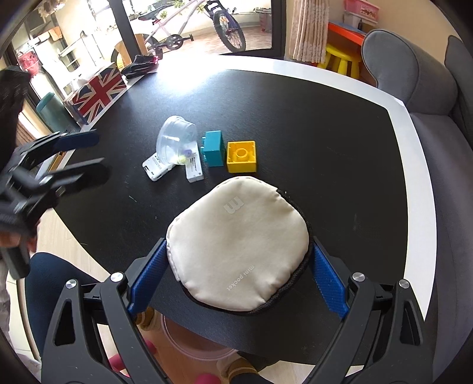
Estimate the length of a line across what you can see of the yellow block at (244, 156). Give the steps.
Actual size ~ 3.3 cm
Edge pixels: (226, 157), (256, 156)
Apparent size = sqrt((256 - 226)**2 + (157 - 156)**2) = 30 px
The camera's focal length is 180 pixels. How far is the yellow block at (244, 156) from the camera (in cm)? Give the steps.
Distance from the camera = focal length * actual size / apparent size = 180 * 3.3 / 30 = 19.8 cm
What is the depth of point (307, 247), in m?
0.095
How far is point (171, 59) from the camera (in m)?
0.448
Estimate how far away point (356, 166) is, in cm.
20.3
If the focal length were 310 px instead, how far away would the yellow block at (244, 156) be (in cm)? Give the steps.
Distance from the camera = focal length * actual size / apparent size = 310 * 3.3 / 30 = 34.1 cm
